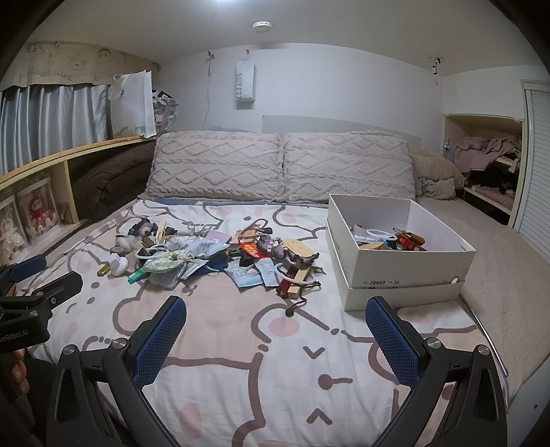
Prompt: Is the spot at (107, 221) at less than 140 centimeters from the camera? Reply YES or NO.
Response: YES

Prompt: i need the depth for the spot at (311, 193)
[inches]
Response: Estimated at 35.1 inches.

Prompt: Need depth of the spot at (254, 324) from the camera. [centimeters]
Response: 29.9 centimeters.

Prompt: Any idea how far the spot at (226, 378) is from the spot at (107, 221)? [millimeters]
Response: About 756 millimeters.

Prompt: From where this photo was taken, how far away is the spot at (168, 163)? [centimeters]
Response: It's roughly 86.7 centimeters from the lens.

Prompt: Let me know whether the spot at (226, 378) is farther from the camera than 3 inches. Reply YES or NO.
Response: YES

